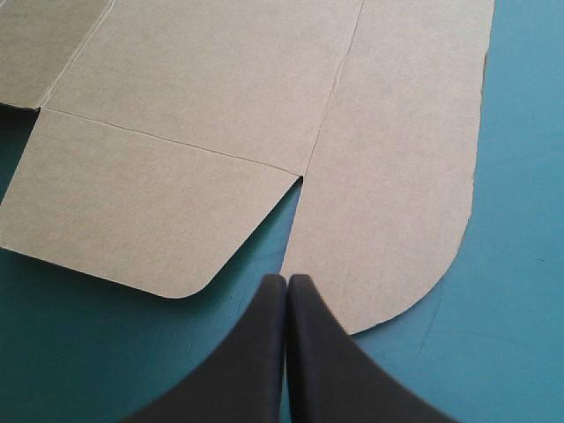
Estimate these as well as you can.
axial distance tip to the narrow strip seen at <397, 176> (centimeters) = 13
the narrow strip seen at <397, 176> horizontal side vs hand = right
